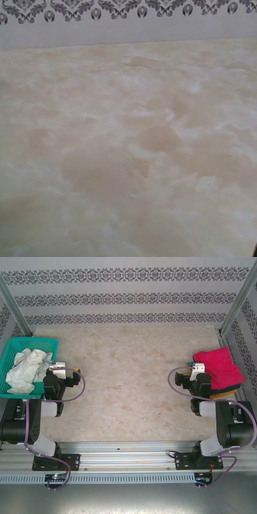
the spot at x=229, y=133 z-depth	12.7 in.
the spot at x=153, y=128 z-depth	12.7 in.
the spot at x=224, y=13 z-depth	18.3 in.
the spot at x=219, y=115 z-depth	13.6 in.
